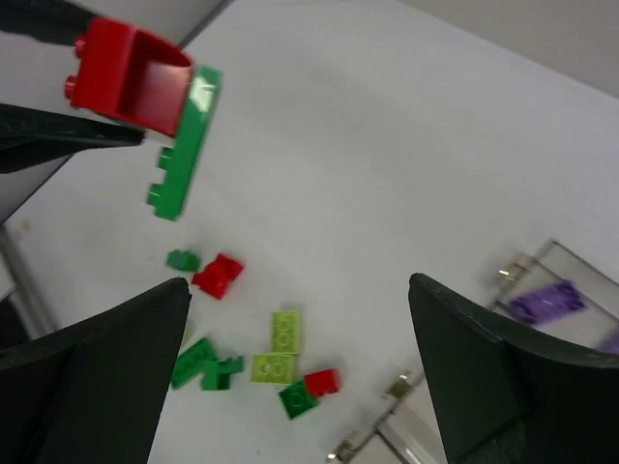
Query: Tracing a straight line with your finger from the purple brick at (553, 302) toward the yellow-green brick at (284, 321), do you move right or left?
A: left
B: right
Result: A
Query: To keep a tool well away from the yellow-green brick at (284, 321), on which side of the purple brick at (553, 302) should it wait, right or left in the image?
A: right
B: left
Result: A
